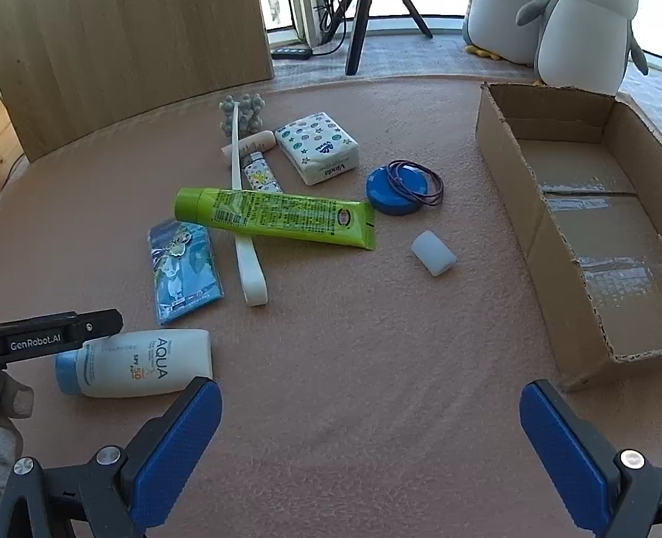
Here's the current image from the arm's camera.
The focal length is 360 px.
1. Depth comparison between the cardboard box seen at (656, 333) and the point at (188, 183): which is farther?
The point at (188, 183)
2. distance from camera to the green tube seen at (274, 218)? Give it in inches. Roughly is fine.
10 inches
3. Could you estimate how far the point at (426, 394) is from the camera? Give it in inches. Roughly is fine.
8 inches
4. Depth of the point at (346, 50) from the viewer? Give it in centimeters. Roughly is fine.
48 centimeters
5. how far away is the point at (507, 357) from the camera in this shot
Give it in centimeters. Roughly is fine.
20 centimeters
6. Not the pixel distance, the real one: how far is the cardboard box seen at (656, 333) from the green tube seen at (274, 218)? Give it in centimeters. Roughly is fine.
31 centimeters
